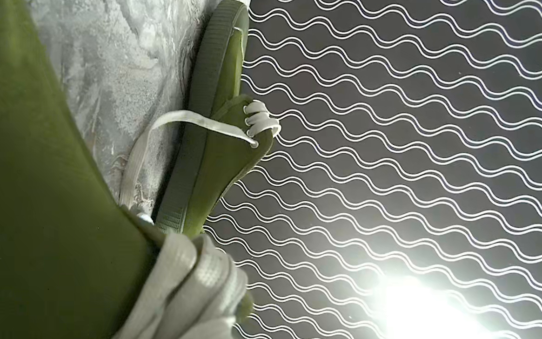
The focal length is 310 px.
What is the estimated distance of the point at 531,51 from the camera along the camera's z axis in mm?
661

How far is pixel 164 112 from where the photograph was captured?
26.8cm

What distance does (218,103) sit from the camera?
30.9cm

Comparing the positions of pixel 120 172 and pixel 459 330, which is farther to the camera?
pixel 459 330

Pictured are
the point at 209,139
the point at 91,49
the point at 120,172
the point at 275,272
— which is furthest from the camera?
the point at 275,272

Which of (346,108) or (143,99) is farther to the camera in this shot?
(346,108)

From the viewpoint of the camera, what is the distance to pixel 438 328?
0.74 meters

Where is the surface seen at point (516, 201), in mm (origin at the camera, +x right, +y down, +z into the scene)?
(441, 60, 696)

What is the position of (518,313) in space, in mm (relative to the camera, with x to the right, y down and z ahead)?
(475, 272, 727)

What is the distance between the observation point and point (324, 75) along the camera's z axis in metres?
0.66

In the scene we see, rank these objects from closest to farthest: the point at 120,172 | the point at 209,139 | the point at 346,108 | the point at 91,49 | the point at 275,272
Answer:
1. the point at 91,49
2. the point at 120,172
3. the point at 209,139
4. the point at 346,108
5. the point at 275,272

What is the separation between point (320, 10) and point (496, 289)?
61.8cm

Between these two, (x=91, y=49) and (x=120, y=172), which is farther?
(x=120, y=172)

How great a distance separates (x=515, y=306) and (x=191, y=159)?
29.20 inches

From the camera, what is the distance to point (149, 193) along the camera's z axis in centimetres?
27.8

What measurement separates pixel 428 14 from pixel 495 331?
0.60 metres

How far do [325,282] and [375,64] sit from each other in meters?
0.43

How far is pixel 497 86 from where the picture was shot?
668 mm

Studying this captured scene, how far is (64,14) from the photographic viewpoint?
116mm

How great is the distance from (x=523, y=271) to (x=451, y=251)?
5.05 inches

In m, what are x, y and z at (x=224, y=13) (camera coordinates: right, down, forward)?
(-0.049, -0.144, 0.319)

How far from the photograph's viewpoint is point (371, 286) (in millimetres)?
724

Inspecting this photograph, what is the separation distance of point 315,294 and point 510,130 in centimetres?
46.2
